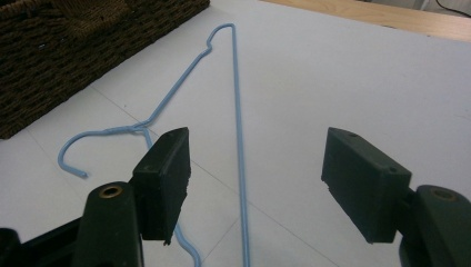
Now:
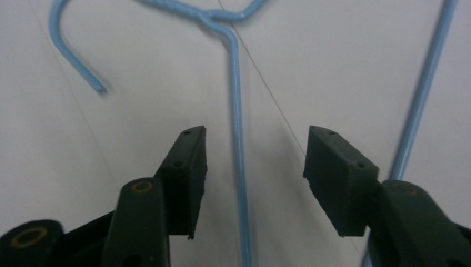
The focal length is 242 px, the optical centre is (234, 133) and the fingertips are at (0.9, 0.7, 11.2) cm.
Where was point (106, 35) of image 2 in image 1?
[86, 153]
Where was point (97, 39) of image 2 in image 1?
[81, 157]
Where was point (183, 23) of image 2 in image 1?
[123, 135]
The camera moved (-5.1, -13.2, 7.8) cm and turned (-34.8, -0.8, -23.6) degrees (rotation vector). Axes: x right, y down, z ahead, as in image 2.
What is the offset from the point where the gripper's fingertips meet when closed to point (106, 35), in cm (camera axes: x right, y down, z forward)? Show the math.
In image 1: (86, 153)
Lens distortion: small
Without the rotation = (86, 153) rotated by (34.8, 0.8, 23.6) degrees = (95, -84)
Disparity in y = -84 − 35 = -119 px
Pixels from centre = -84 − 133 = -217 px
Depth = (focal length × move down − pixels from centre × move ahead) / disparity = (242 × (-13.2) − (-217) × 7.8) / (-119) = (-3194.4 − (-1692.6)) / (-119) = -1501.8 / (-119) = 12.6 cm
Right of the camera = (x − centre x) × depth / focal length = (106 − 234) × 12.6 / 242 = -6.7 cm
Down from the camera = (y − centre y) × depth / focal length = (35 − 133) × 12.6 / 242 = -5.1 cm
From the fingertips = (right, down, depth) − fingertips = (-6.7, -5.1, 12.6) − (0.9, 0.7, 11.2) = (-7.6, -5.8, 1.4) cm
If I closed now, would that point be between the fingertips? no
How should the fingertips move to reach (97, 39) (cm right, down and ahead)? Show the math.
In image 1: (81, 157)
Lens distortion: small
Without the rotation = (81, 157) rotated by (34.8, 0.8, 23.6) degrees = (89, -81)
Disparity in y = -81 − 39 = -120 px
Pixels from centre = -81 − 133 = -214 px
Depth = (focal length × move down − pixels from centre × move ahead) / disparity = (242 × (-13.2) − (-214) × 7.8) / (-120) = (-3194.4 − (-1669.2)) / (-120) = -1525.2 / (-120) = 12.7 cm
Right of the camera = (x − centre x) × depth / focal length = (97 − 234) × 12.7 / 242 = -7.2 cm
Down from the camera = (y − centre y) × depth / focal length = (39 − 133) × 12.7 / 242 = -4.9 cm
From the fingertips = (right, down, depth) − fingertips = (-7.2, -4.9, 12.7) − (0.9, 0.7, 11.2) = (-8.1, -5.6, 1.5) cm
If I closed now, would that point be between the fingertips? no
